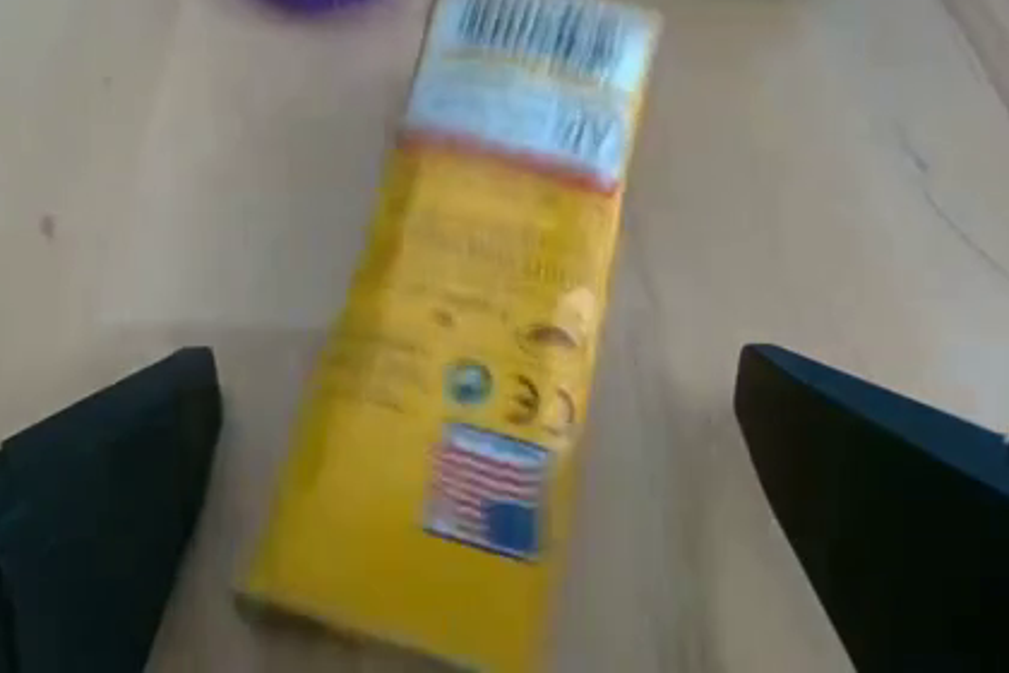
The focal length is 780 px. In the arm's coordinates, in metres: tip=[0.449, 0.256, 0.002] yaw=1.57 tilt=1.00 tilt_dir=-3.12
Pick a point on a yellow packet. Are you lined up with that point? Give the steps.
Yellow packet: at (464, 385)
Where the gripper would land if it went straight down: (495, 371)
Gap right in the image ≈ -0.004 m
Gap up in the image ≈ -0.007 m
Image right, in the arm's axes = (cos(yaw), sin(yaw)) = (cos(1.57), sin(1.57)) = (0.001, 1.000)
Image up, in the arm's axes = (-sin(yaw), cos(yaw)) = (-1.000, 0.001)
Move = gap right * image right + gap up * image up = -0.004 * (0.001, 1.000) + (-0.007) * (-1.000, 0.001) = (0.007, -0.004) m
New position = tip + move = (0.449, 0.256) + (0.007, -0.004) = (0.456, 0.252) m
Length of the move = sqrt(0.007^2 + (-0.004)^2) = 0.008 m
Lined up (within 0.02 m)? 0.008 < 0.02, so yes
